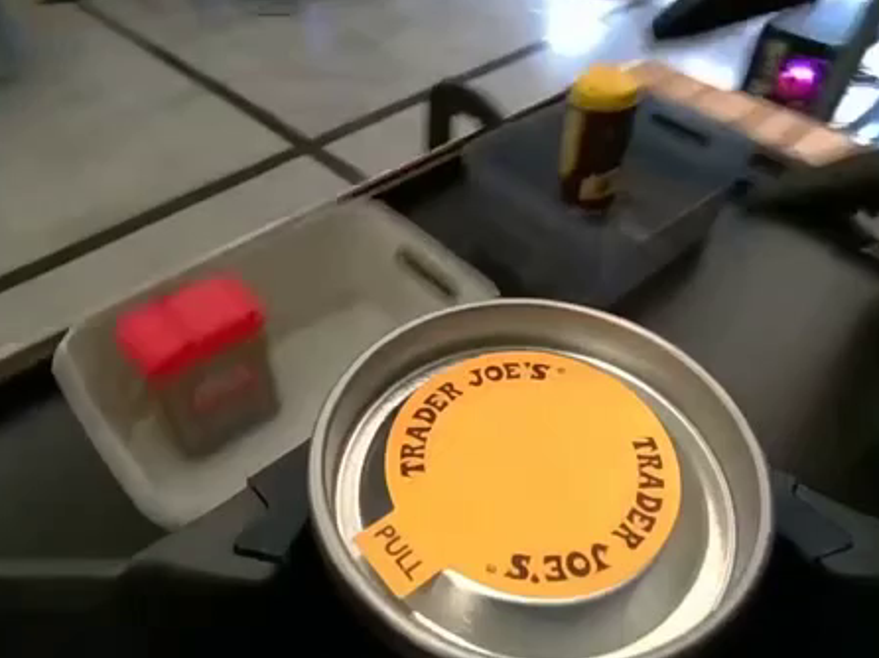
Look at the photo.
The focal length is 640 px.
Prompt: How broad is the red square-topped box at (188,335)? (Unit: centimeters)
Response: 6.3 centimeters

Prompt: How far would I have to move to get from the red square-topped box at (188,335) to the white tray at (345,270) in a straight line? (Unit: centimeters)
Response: 14.0 centimeters

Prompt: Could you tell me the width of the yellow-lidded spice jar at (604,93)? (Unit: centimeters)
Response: 5.0 centimeters

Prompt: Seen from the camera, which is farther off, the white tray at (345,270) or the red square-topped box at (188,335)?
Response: the white tray

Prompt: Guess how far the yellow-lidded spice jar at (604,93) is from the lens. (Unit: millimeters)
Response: 459 millimeters

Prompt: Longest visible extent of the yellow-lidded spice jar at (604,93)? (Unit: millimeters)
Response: 106 millimeters

